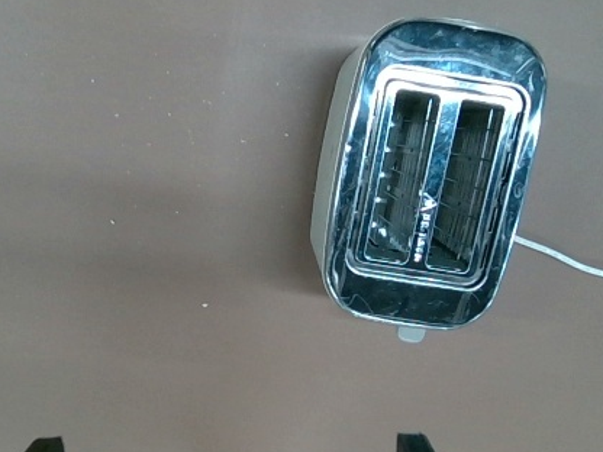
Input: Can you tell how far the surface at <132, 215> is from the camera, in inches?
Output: 24.7
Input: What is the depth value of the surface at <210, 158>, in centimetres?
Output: 62.0
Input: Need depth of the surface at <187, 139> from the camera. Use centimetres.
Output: 61.5
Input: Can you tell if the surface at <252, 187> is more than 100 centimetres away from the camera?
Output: No
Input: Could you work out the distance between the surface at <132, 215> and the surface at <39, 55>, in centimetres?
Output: 19.7
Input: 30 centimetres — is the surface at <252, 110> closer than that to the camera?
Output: No
